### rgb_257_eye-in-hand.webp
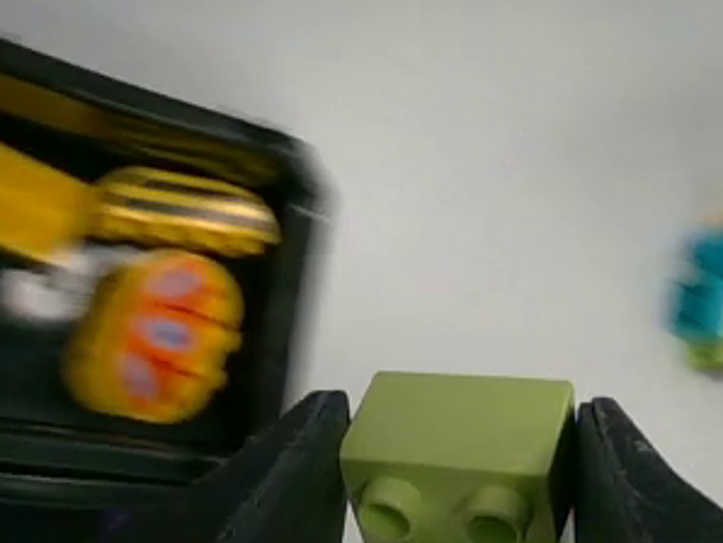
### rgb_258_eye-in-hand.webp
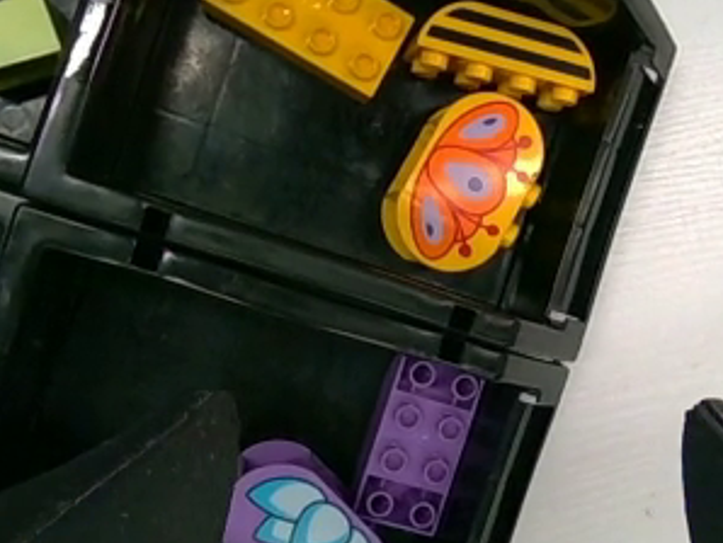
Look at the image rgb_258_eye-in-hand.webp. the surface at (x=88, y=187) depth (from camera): 10.3 inches
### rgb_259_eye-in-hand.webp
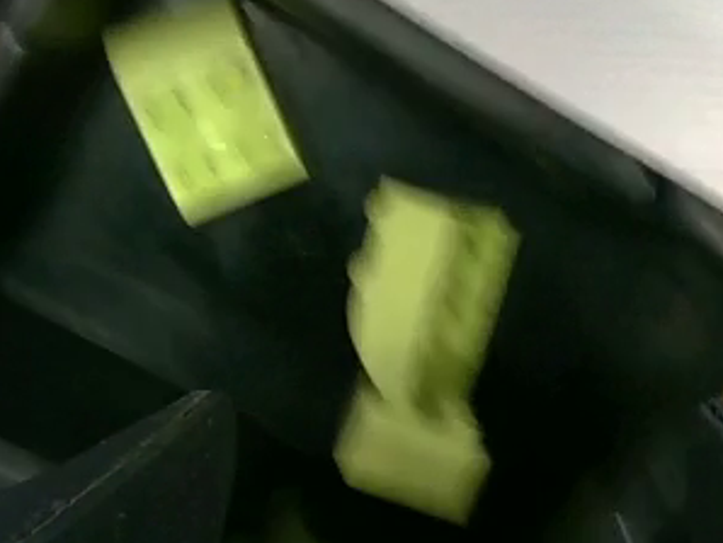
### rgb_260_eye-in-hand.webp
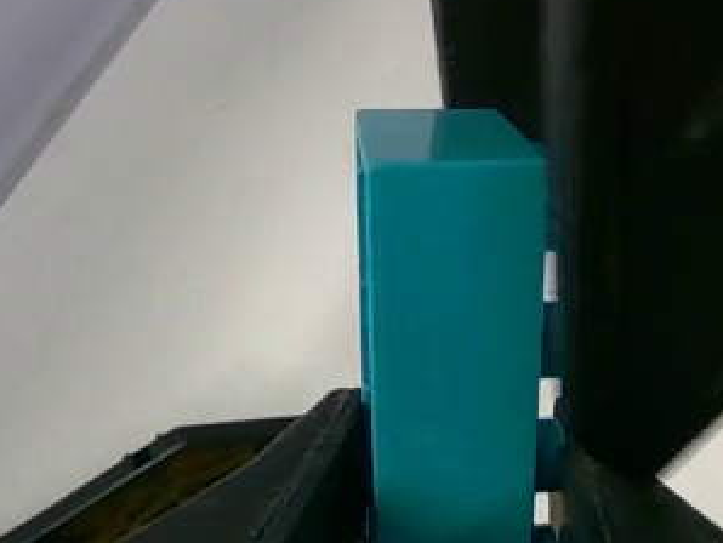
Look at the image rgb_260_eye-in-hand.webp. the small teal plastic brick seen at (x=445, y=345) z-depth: 4.0 inches
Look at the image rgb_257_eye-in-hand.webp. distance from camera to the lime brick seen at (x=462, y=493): 5.0 inches
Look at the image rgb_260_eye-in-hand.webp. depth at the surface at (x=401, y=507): 4.3 inches
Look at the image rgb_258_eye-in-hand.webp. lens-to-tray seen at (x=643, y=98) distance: 12.9 inches
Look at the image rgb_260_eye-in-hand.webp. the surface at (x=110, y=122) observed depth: 21.8 inches
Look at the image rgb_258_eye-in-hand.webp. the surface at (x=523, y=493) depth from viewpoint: 12.8 inches
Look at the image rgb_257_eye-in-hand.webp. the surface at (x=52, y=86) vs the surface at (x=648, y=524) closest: The surface at (x=648, y=524)
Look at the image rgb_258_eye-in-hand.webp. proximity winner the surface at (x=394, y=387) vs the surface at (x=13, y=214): The surface at (x=13, y=214)
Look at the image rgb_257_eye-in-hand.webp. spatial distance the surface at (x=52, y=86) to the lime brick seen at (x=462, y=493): 8.5 inches
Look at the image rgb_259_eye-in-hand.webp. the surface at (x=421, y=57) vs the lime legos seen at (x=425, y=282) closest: The surface at (x=421, y=57)
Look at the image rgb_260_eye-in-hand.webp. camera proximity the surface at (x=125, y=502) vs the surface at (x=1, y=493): The surface at (x=125, y=502)
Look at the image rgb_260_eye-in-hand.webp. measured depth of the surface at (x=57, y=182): 21.5 inches
